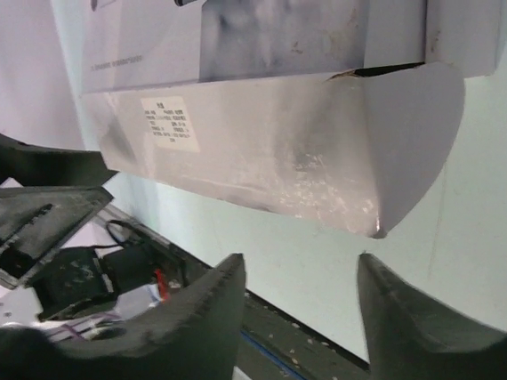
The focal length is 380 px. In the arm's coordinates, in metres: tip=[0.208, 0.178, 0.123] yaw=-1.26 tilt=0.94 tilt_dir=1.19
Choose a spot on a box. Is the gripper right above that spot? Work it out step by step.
Box: pixel (269, 102)
Going straight down, the gripper lands at: (441, 199)
Error right in the picture ≈ -0.023 m
Error up in the picture ≈ 0.058 m
Picture right, in the arm's axes = (cos(yaw), sin(yaw)) = (cos(-1.26), sin(-1.26)) = (0.306, -0.952)
Picture up, in the arm's axes = (-sin(yaw), cos(yaw)) = (0.952, 0.306)
Move = error right · picture right + error up · picture up = -0.023 · (0.306, -0.952) + 0.058 · (0.952, 0.306) = (0.048, 0.040) m
Goal = tip + move = (0.208, 0.178) + (0.048, 0.040) = (0.256, 0.218) m
Distance to move = √(0.048² + 0.040²) = 0.062 m
Lined up (within 0.02 m)? 0.062 ≥ 0.02, so no
